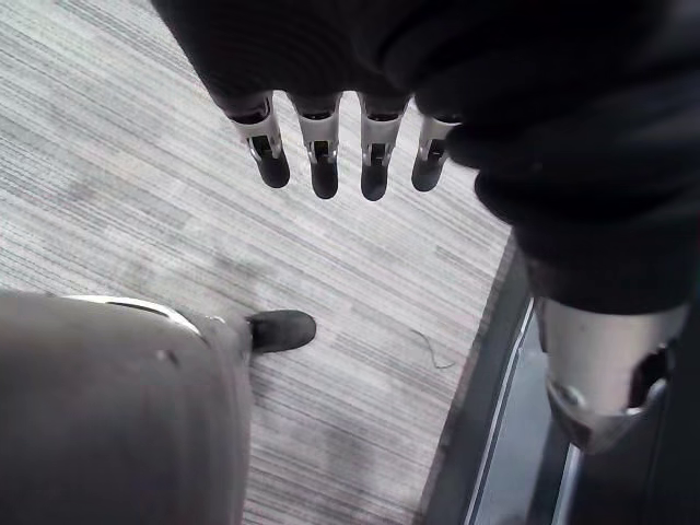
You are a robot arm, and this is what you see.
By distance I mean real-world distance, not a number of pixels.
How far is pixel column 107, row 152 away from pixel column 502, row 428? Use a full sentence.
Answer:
The distance of pixel column 107, row 152 from pixel column 502, row 428 is about 76.2 centimeters.
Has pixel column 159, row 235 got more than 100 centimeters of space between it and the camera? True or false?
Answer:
false
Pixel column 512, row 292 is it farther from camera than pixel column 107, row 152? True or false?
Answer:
true
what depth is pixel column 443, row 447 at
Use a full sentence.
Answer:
Along the camera's viewing axis, pixel column 443, row 447 is 60.9 centimeters out.
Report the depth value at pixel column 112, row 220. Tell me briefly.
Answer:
The camera depth at pixel column 112, row 220 is 52.3 centimeters.
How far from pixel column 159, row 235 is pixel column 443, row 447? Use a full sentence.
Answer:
The real-world distance between pixel column 443, row 447 and pixel column 159, row 235 is approximately 61.5 centimeters.
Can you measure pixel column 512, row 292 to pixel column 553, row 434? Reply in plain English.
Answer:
Straight-line distance, pixel column 512, row 292 to pixel column 553, row 434: 25.2 centimeters.
